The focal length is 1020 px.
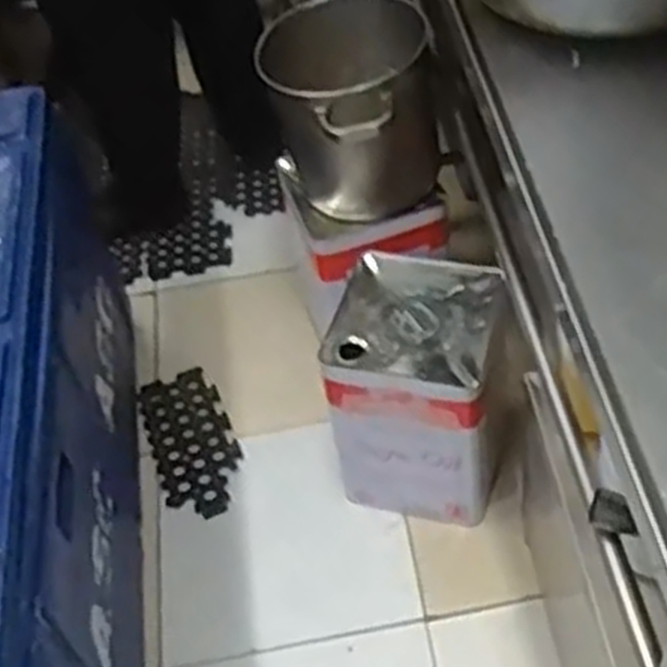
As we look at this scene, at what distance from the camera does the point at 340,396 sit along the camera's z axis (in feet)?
4.787

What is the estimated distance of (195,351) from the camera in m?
1.962

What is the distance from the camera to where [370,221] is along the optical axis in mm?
1573

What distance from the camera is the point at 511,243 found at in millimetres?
1220

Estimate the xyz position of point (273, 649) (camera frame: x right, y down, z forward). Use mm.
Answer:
(-84, 457, 1499)

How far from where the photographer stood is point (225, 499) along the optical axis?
167.8 centimetres

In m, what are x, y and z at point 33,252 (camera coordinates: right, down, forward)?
(-0.392, -0.107, 1.372)

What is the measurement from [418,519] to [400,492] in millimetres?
63

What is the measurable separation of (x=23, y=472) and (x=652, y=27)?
2.688ft

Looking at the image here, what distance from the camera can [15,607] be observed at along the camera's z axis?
1023 millimetres

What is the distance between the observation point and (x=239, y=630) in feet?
4.962

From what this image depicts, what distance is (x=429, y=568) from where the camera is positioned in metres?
1.549

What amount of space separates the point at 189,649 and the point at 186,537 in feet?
0.618

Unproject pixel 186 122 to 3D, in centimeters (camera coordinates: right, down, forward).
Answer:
(-31.4, -45.8, 221.8)

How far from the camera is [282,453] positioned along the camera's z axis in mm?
1730

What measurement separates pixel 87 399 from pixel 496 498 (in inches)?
25.07

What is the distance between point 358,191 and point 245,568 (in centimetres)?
60.0
